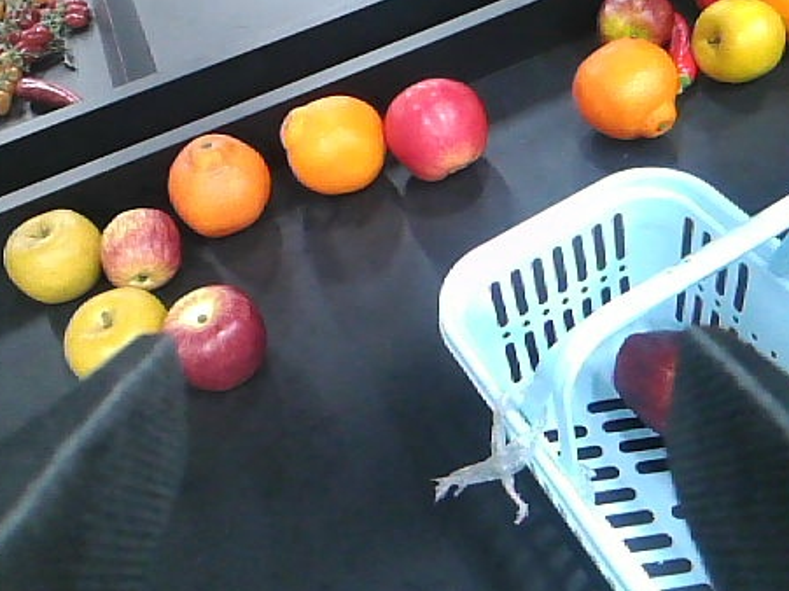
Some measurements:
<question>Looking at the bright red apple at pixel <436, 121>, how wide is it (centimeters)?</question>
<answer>9 centimeters</answer>
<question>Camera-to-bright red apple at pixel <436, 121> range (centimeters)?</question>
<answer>76 centimeters</answer>
